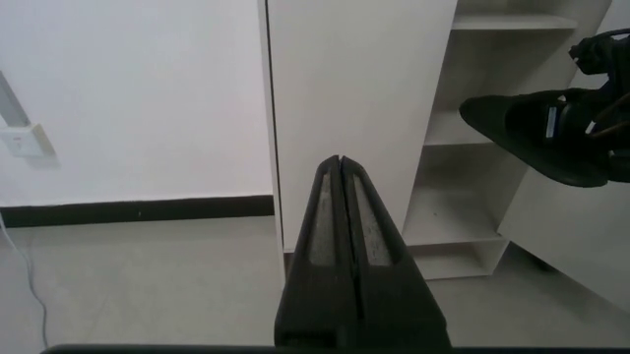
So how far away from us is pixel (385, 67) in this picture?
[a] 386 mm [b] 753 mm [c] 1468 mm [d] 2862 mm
a
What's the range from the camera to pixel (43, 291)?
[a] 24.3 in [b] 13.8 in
a
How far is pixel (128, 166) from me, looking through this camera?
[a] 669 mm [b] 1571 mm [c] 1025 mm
a
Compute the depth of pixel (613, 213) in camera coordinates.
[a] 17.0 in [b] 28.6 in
a
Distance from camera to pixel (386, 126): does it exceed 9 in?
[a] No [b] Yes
b
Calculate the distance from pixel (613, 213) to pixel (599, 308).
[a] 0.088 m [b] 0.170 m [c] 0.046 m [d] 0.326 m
d
